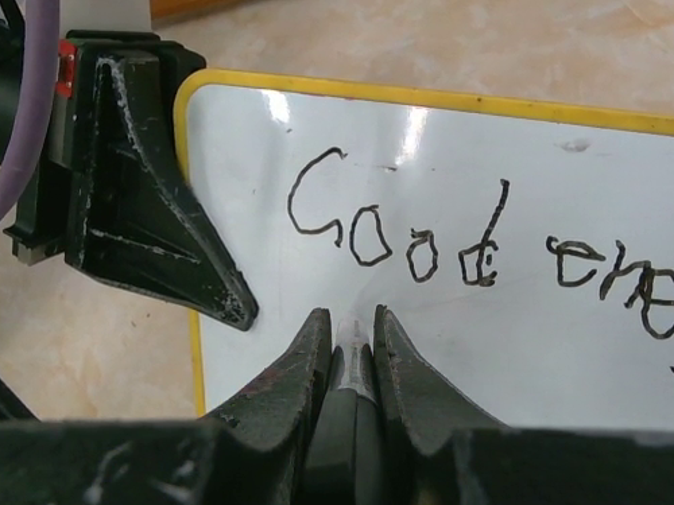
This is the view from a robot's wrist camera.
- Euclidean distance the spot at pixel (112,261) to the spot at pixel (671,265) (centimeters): 22.1
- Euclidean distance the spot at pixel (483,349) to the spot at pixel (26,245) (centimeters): 18.7
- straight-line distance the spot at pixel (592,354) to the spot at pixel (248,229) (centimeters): 14.2
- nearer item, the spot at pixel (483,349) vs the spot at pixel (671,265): spot at pixel (671,265)
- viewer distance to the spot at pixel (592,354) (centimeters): 17.9
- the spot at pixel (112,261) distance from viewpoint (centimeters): 24.1
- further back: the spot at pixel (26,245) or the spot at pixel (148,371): spot at pixel (148,371)
